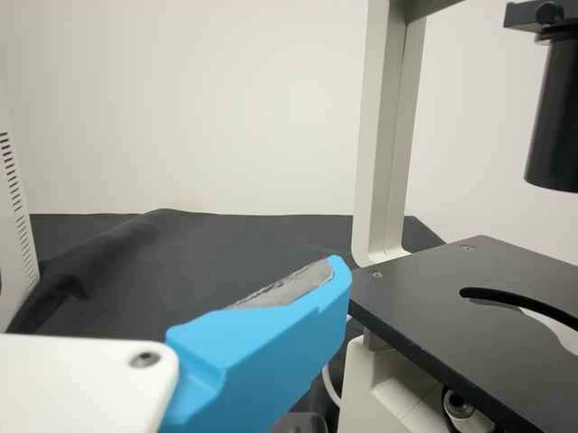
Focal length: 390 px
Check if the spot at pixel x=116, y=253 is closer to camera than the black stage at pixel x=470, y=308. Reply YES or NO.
NO
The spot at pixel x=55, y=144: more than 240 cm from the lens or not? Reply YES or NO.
NO
